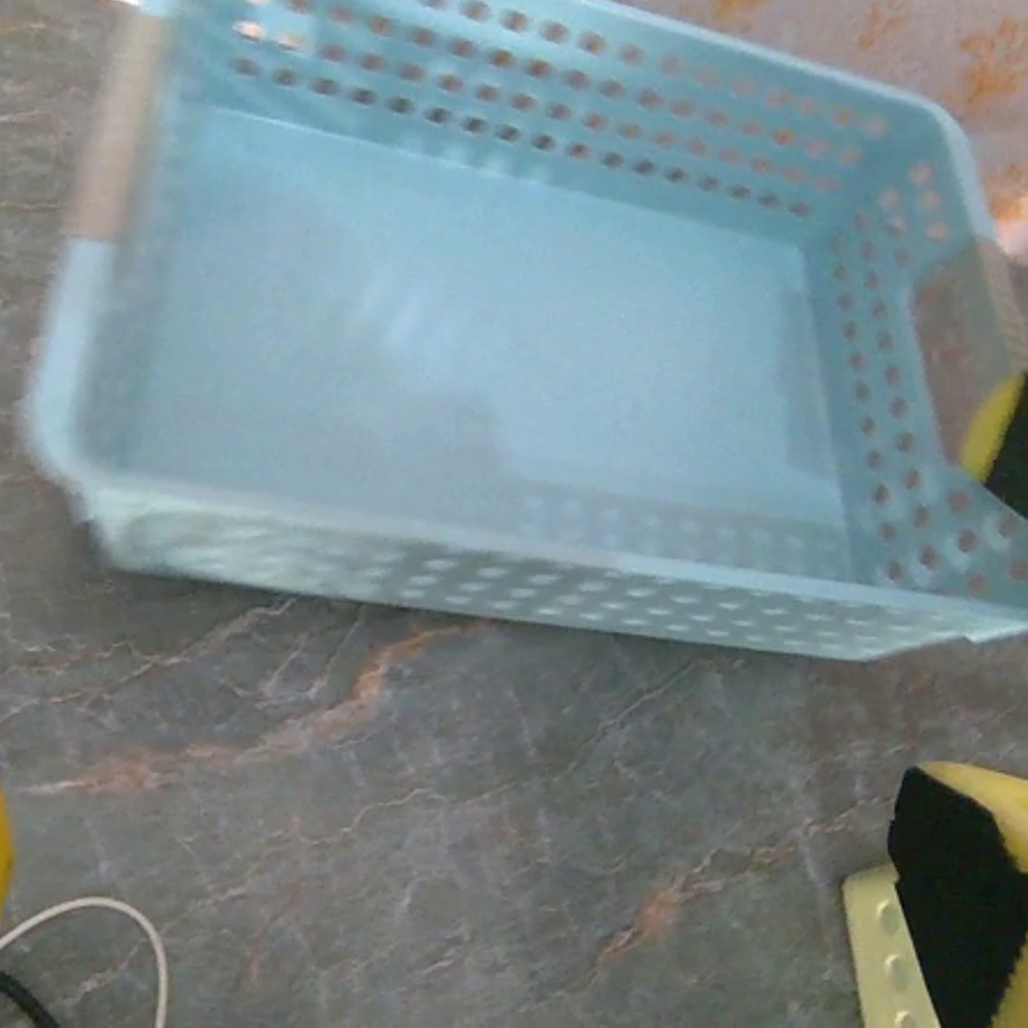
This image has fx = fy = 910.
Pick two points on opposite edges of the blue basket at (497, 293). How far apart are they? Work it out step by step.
Real size ≈ 21.2 cm
Edge pixels: (542, 622), (625, 11)
Size in pixels = √((625 − 542)² + (622 − 11)²) = 617 px
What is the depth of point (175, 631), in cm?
26.7
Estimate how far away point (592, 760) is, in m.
0.292
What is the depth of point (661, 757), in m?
0.300
